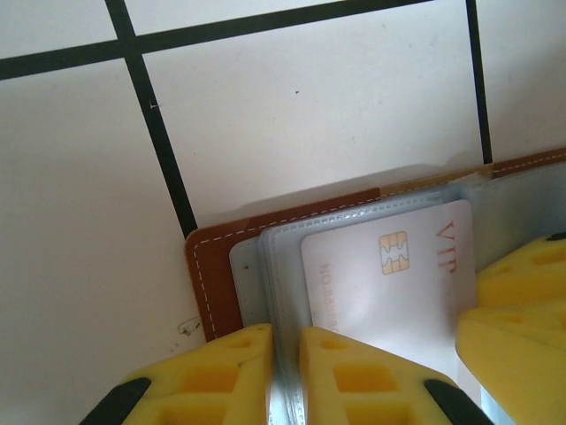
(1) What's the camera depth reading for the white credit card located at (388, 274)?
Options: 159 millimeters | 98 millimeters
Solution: 98 millimeters
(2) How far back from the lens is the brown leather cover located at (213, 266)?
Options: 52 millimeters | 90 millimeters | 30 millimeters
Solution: 90 millimeters
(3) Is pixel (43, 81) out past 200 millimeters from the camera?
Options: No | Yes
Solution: No
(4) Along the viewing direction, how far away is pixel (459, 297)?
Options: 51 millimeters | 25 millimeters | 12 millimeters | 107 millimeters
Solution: 107 millimeters
